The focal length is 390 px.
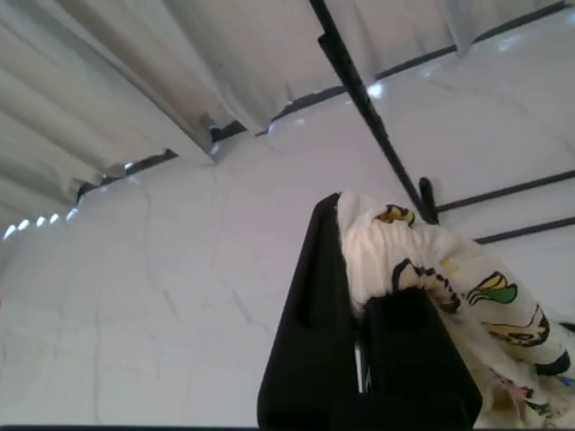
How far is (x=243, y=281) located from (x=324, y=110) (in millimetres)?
830

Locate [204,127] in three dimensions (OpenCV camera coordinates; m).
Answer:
(-0.415, -0.444, 1.994)

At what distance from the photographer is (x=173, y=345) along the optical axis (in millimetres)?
1499

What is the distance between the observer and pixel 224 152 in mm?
1961

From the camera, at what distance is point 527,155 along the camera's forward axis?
3.728 feet

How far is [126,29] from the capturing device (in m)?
1.529

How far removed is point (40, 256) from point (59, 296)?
1.532 ft

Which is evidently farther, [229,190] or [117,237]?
[117,237]

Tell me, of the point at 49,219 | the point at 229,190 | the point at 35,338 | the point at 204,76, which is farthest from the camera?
the point at 49,219

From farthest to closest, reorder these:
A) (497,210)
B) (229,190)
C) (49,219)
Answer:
(49,219) → (229,190) → (497,210)

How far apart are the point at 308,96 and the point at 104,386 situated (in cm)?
149.2

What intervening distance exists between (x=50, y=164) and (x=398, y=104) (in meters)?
1.883

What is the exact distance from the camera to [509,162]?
115.4 cm

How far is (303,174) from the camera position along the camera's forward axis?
1.605 m

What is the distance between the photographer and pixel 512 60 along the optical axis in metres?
1.338

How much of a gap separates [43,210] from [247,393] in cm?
197.7

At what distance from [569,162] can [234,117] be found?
1.426 m

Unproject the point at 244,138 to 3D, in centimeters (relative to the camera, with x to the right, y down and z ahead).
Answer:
(-20.5, -38.0, 193.6)

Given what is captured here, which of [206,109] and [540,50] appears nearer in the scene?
[540,50]

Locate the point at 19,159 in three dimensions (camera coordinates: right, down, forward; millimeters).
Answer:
(-1462, -305, 2208)

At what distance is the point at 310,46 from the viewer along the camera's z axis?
155.3cm

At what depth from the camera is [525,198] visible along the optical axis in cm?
107.4
